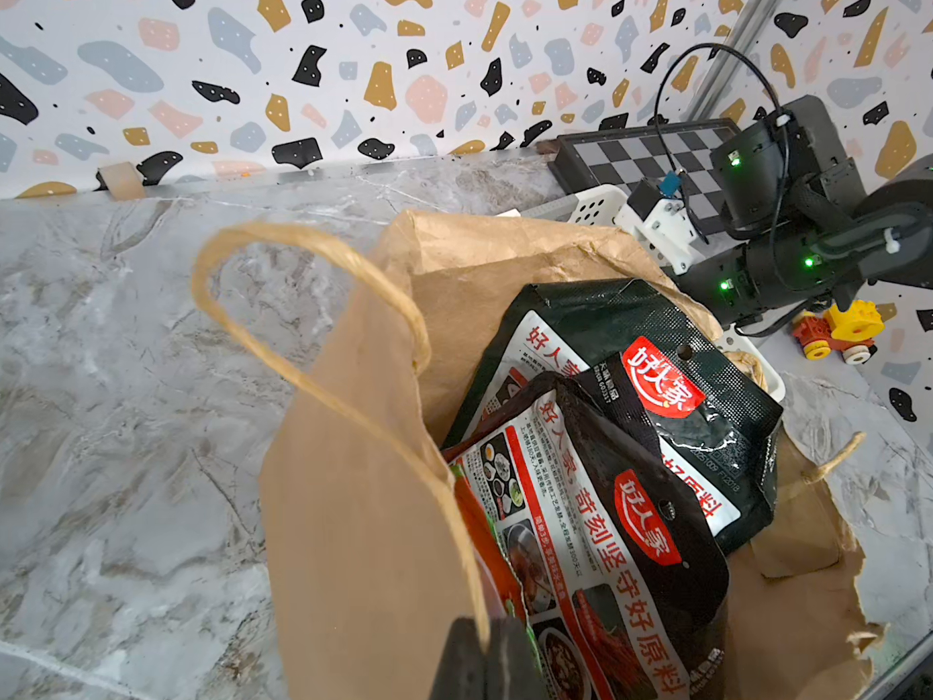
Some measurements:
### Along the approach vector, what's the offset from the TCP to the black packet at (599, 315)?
around 18 cm

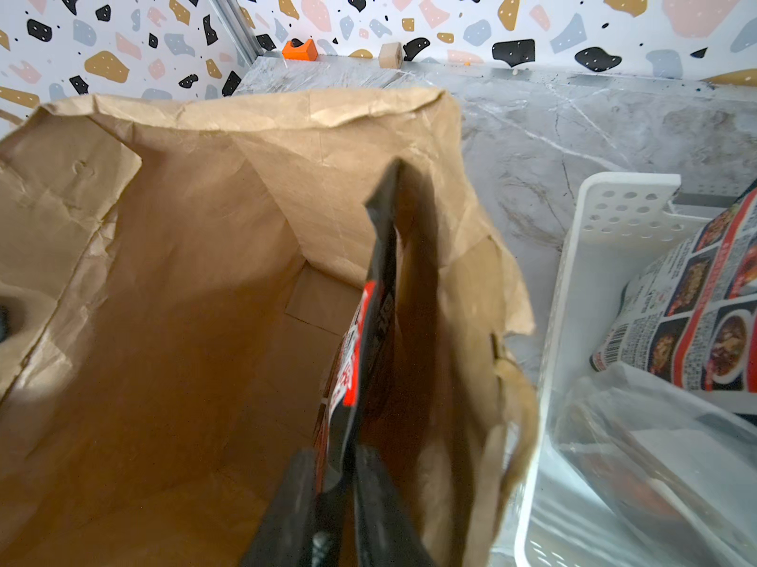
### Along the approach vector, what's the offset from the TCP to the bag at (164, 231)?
around 13 cm

